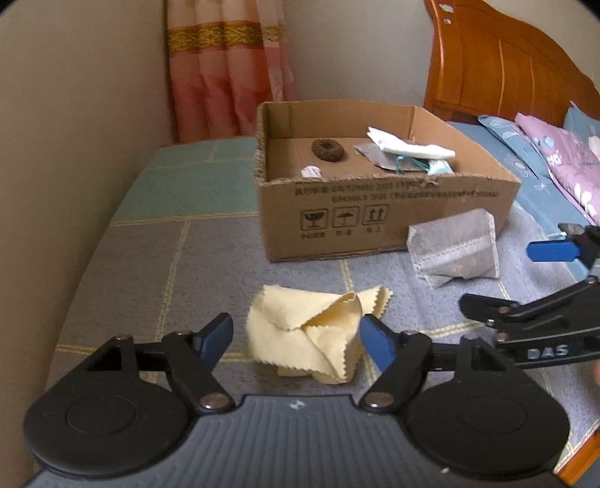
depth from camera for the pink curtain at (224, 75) 56.2 centimetres
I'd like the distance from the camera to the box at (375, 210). 20.8 centimetres
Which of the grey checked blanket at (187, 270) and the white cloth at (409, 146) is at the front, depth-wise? The grey checked blanket
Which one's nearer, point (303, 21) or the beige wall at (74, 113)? The beige wall at (74, 113)
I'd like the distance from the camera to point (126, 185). 35.7 centimetres
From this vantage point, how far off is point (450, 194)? 20.4 centimetres
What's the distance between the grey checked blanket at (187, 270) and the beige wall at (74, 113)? 23.8 centimetres
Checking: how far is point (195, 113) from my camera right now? 60.0 centimetres
